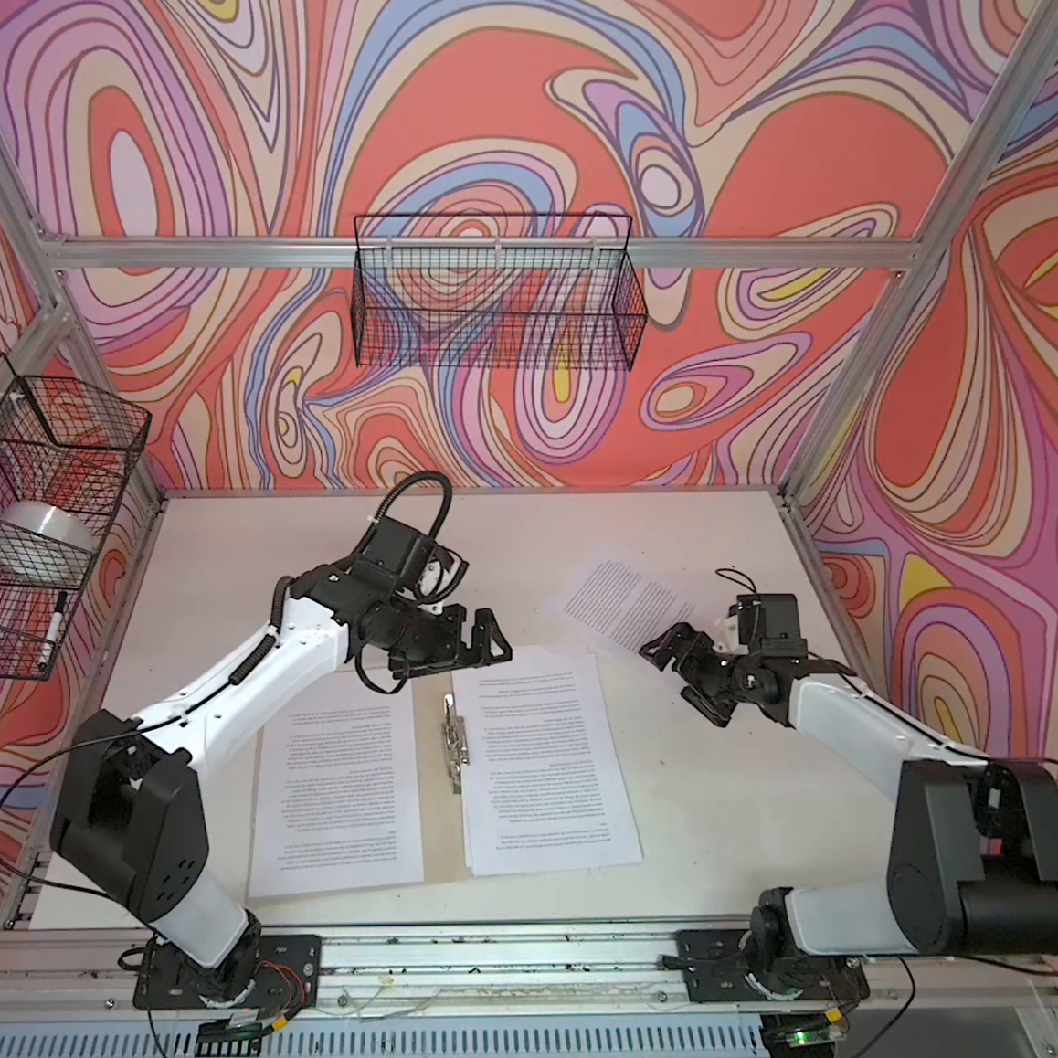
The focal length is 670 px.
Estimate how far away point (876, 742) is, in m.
0.537
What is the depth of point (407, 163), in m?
0.865
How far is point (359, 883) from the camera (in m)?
0.822
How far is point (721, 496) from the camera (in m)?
1.259
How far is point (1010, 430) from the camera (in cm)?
79.4
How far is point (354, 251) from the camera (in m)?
0.888
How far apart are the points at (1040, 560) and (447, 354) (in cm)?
81.4
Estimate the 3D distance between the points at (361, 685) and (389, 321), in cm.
60.8
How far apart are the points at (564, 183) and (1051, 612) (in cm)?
77.1
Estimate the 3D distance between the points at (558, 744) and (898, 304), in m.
0.807
